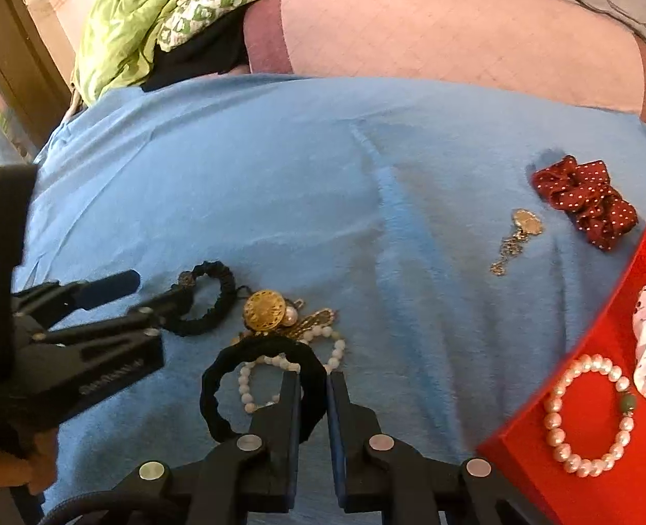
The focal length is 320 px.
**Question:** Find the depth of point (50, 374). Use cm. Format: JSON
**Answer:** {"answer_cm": 8.1}

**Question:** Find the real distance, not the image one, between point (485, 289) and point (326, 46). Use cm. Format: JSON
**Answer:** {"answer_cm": 45.2}

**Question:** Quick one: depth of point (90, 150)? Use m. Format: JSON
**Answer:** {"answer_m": 0.409}

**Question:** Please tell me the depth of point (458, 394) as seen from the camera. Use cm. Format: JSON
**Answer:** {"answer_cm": 13.8}

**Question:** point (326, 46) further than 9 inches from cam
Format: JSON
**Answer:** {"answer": true}

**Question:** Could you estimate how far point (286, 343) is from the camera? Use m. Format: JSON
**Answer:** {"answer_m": 0.129}

